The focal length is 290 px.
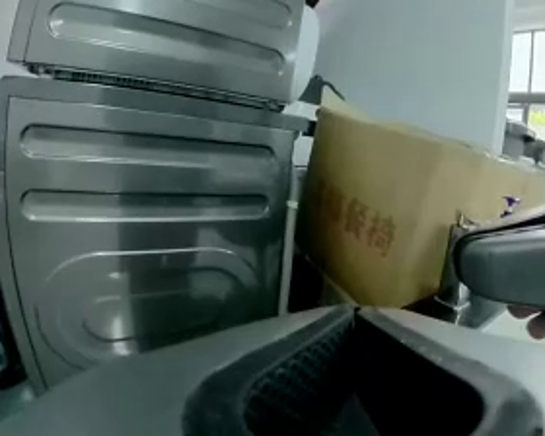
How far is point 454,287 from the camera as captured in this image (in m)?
0.425

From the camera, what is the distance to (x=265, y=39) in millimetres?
461

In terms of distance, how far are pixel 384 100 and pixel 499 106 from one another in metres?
0.553

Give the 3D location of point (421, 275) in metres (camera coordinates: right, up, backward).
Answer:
(0.288, -0.123, -0.533)

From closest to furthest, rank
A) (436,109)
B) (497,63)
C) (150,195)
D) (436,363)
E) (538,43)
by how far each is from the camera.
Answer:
(436,363)
(150,195)
(497,63)
(436,109)
(538,43)

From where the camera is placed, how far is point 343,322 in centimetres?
10.4

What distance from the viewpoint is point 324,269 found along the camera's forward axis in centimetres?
82.6

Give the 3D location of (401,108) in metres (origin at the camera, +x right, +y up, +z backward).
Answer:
(0.561, 0.483, -1.140)

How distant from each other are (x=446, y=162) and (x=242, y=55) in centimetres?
41.3

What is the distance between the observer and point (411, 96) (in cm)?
108.3

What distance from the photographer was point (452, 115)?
928 mm

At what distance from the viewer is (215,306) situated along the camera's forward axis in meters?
0.579

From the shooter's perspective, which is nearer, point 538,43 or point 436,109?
point 436,109

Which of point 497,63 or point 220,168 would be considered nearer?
point 220,168

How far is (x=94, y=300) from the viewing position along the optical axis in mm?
474

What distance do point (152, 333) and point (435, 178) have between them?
23.31 inches

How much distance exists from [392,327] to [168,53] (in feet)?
1.541

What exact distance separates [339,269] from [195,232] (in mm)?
397

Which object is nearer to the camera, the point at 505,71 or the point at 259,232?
the point at 259,232

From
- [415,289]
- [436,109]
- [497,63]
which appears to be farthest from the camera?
[436,109]

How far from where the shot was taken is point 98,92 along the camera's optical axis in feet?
1.270

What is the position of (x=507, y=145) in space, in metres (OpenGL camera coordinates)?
(1.075, 0.313, -1.046)

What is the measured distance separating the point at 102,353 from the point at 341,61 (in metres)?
1.627
